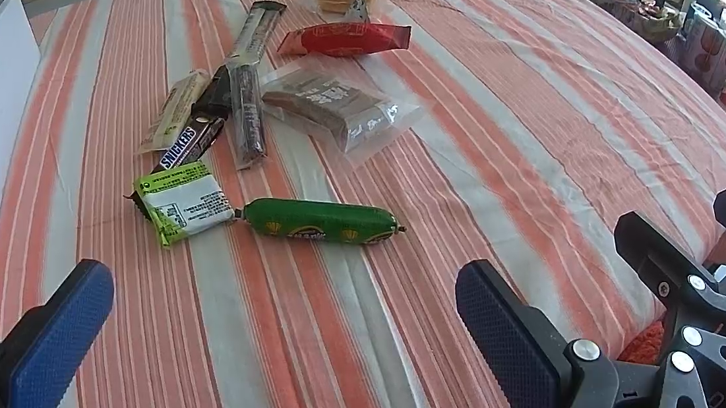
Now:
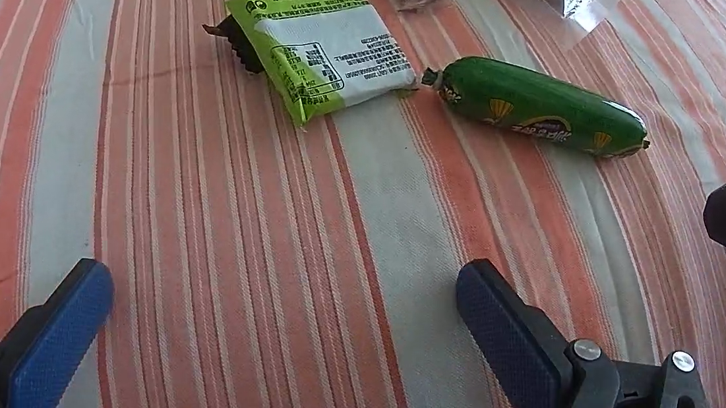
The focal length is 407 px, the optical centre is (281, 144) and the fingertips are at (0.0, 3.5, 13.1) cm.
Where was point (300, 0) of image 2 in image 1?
[168, 179]
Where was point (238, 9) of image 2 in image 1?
[138, 187]
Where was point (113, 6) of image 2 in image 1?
[80, 179]
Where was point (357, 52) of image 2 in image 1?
[196, 205]
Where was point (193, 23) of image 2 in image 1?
[123, 189]
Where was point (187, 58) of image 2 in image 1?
[119, 212]
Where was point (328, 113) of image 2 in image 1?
[184, 238]
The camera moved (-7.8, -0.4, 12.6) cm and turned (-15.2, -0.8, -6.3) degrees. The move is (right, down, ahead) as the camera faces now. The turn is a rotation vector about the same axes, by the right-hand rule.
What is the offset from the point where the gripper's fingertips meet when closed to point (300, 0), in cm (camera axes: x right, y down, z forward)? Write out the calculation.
Match in image 1: (168, 179)
Lens distortion: small
Without the rotation = (168, 179) rotated by (15.2, 0.8, 6.3) degrees = (175, 58)
Disparity in x = 175 - 300 = -125 px
Pixels from centre = 175 - 281 = -106 px
Depth = (focal length * move right - pixels from centre * move ahead) / disparity = (407 * (-7.8) - (-106) * 12.6) / (-125) = (-3174.6 - (-1335.6)) / (-125) = -1839 / (-125) = 14.7 cm
Right of the camera ≈ 0.7 cm
Down from the camera ≈ -5.4 cm
Offset = (right, down, depth) - fingertips = (0.7, -5.4, 14.7) - (0.0, 3.5, 13.1) = (0.7, -8.9, 1.6) cm
If I closed now, would that point be between the fingertips? no
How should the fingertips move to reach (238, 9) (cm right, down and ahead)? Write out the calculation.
Match in image 1: (138, 187)
Lens distortion: too large to triangulate
Depth by eye ≈ 13.6 cm
Right of the camera ≈ -1.5 cm
Down from the camera ≈ -4.7 cm
Offset = (right, down, depth) - fingertips = (-1.5, -4.7, 13.6) - (0.0, 3.5, 13.1) = (-1.5, -8.2, 0.5) cm
If I closed now, would that point be between the fingertips? no
